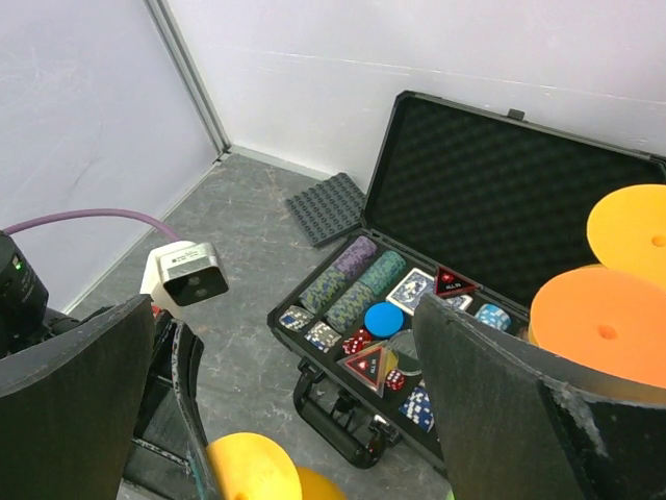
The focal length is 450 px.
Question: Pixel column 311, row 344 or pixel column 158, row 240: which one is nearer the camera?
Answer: Pixel column 311, row 344

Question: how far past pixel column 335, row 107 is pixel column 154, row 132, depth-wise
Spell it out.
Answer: Fourteen centimetres

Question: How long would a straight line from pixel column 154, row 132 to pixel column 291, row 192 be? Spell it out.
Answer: Thirty-two centimetres

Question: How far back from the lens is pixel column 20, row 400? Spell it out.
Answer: Seven centimetres

